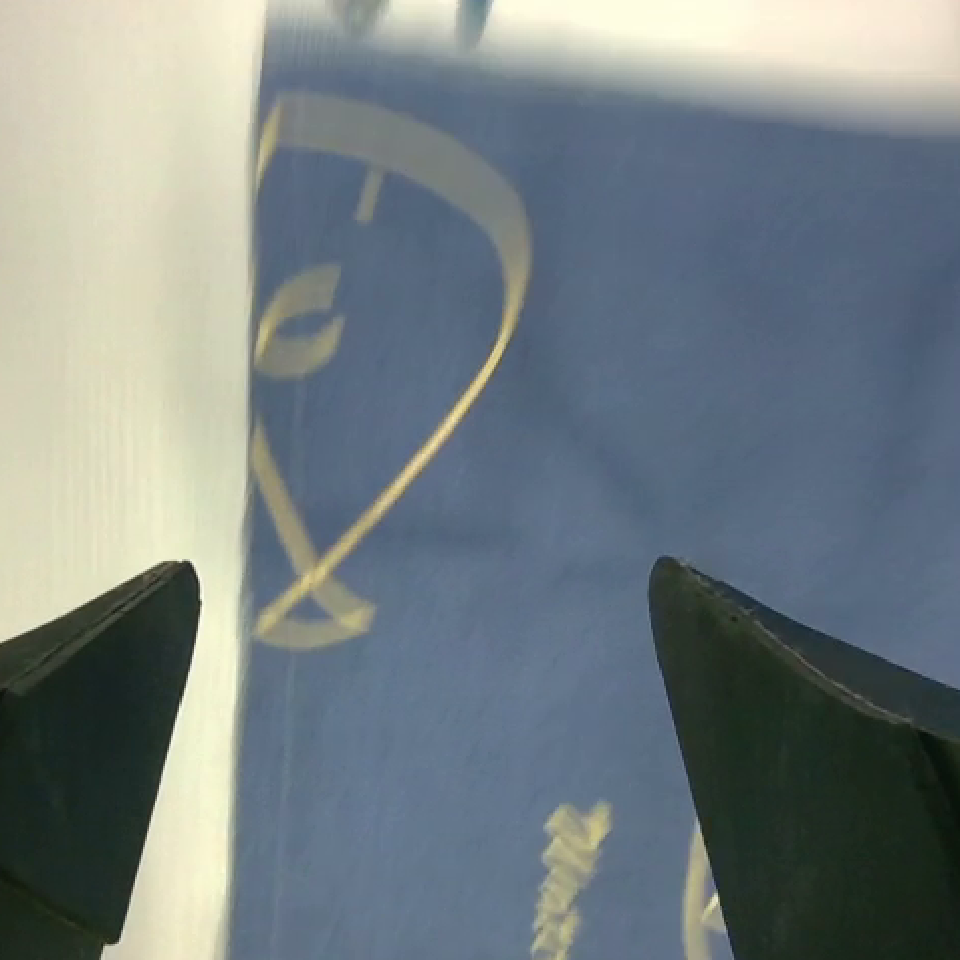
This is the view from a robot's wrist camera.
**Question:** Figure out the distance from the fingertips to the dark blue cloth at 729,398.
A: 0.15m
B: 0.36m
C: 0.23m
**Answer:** C

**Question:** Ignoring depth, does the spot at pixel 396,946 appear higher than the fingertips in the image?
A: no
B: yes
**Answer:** A

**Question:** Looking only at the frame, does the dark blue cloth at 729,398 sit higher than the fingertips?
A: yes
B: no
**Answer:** A

